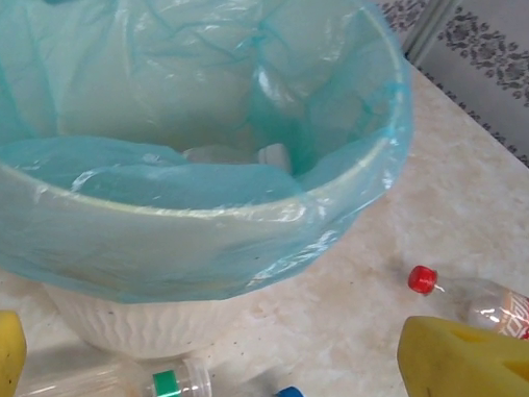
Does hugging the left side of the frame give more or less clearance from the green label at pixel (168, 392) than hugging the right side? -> less
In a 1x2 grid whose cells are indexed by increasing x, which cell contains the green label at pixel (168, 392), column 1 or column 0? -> column 0
